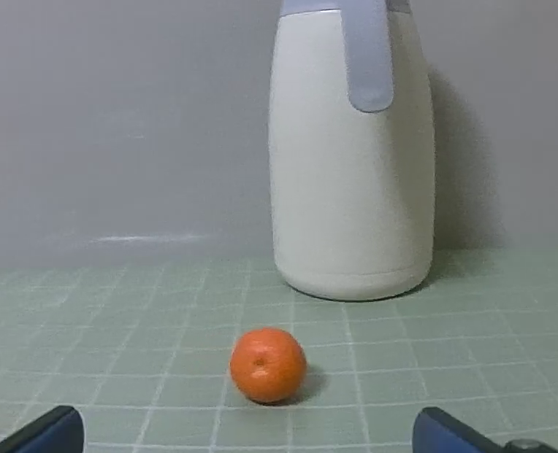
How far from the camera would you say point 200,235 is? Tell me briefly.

Roughly 51 centimetres from the viewpoint.

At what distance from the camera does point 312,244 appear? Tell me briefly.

Maybe 38 centimetres.

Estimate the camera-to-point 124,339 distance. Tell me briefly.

It's about 34 centimetres away.

